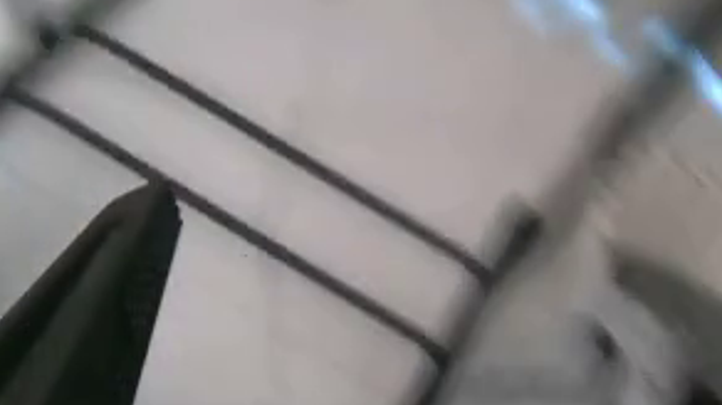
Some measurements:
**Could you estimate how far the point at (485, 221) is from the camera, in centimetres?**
121.9 centimetres.

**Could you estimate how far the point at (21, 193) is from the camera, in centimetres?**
111.0 centimetres.

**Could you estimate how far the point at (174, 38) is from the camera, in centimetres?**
127.7 centimetres.

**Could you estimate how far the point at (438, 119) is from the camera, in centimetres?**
129.1 centimetres.

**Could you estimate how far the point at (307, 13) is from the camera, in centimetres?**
134.3 centimetres.

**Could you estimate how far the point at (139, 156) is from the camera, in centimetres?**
116.9 centimetres.

